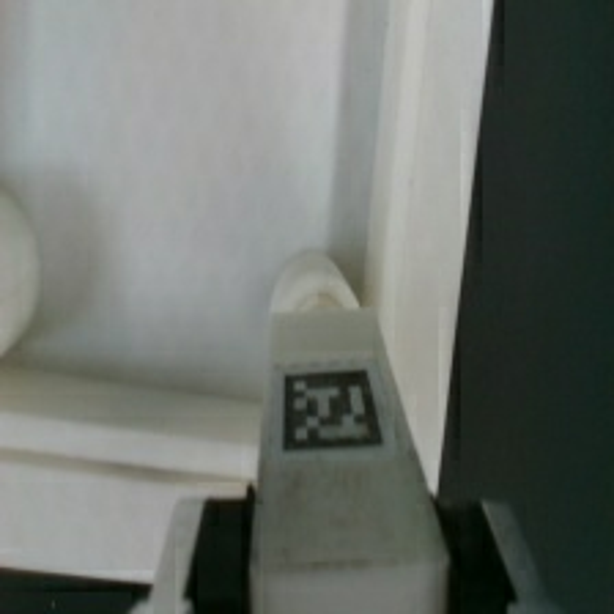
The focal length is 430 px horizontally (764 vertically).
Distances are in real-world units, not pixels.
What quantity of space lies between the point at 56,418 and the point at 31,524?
0.072 ft

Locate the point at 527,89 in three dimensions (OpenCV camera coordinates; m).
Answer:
(0.082, -0.045, 0.165)

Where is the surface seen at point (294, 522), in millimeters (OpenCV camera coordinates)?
(-3, 19, 66)

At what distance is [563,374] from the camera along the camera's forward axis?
0.179 meters

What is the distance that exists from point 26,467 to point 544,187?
19.2 centimetres

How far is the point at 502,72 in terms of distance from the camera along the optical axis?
16.3 centimetres

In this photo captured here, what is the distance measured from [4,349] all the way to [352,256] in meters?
0.120

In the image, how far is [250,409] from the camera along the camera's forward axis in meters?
0.161

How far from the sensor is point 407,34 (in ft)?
0.433

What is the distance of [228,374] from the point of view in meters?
0.164

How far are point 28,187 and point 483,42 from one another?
154mm

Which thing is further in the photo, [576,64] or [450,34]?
[576,64]

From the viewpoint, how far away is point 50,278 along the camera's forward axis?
0.154 m

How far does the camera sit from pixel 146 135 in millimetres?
152

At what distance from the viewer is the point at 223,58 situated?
5.99 inches

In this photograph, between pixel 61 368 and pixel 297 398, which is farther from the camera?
pixel 61 368

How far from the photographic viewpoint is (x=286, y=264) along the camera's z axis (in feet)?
0.531

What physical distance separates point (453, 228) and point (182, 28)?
3.91 inches

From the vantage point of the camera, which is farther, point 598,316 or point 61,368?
point 598,316

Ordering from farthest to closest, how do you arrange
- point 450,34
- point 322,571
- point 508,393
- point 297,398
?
point 508,393 → point 450,34 → point 297,398 → point 322,571

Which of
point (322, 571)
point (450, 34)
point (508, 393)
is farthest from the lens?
point (508, 393)

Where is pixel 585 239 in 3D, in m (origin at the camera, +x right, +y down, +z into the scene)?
(0.109, -0.014, 0.174)

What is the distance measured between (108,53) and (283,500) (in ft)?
0.400
